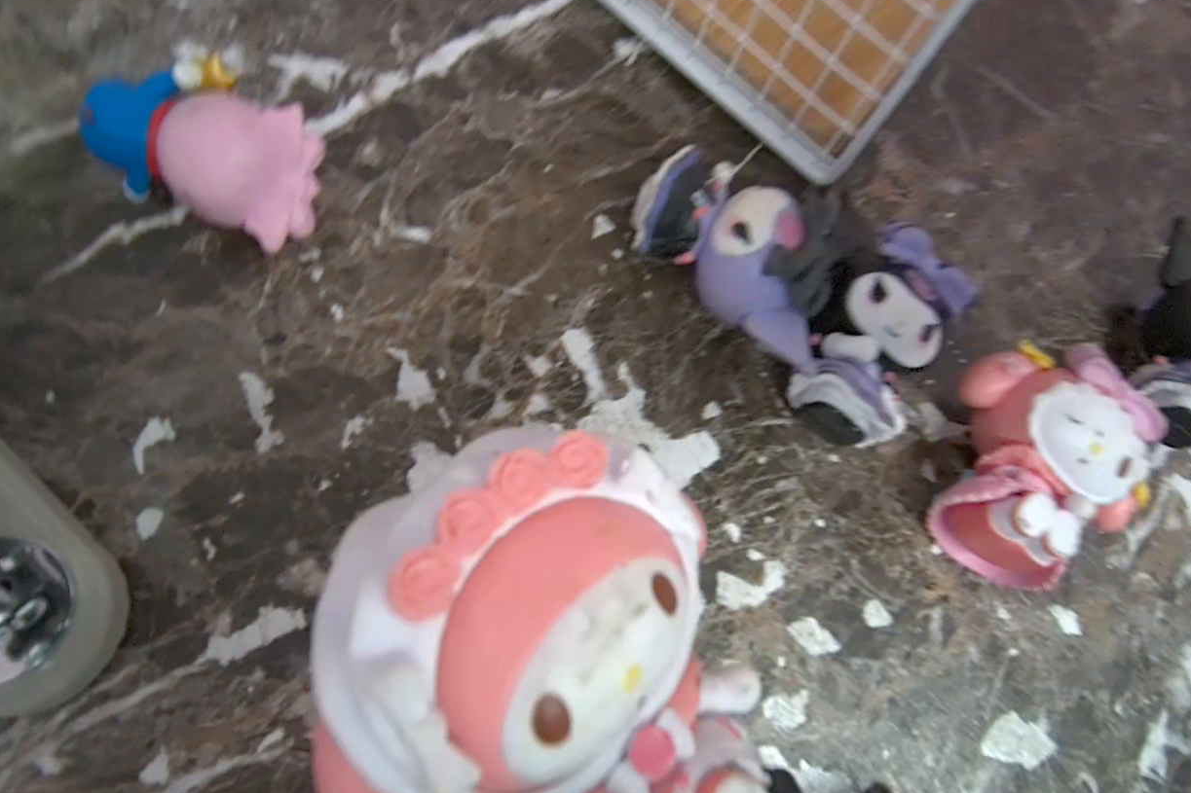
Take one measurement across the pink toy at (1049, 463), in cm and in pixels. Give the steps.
Real span ≈ 6.6 cm
Opposite edges: (1017, 587), (1080, 346)
Span in the image = √((1080 - 1017)² + (587 - 346)²) = 249 px
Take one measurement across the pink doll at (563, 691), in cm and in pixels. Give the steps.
Real span ≈ 5.7 cm
Opposite edges: (318, 708), (757, 679)
Span in the image = √((757 - 318)² + (708 - 679)²) = 440 px
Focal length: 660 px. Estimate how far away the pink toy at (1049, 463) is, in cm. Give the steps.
Depth = focal length × real span / span in the image = 660 × 6.6 / 249 = 17.5 cm
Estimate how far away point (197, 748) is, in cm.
14.5
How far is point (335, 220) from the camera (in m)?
0.181
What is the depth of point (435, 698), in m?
0.067
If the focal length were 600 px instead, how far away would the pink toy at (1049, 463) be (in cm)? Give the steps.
Depth = focal length × real span / span in the image = 600 × 6.6 / 249 = 15.9 cm
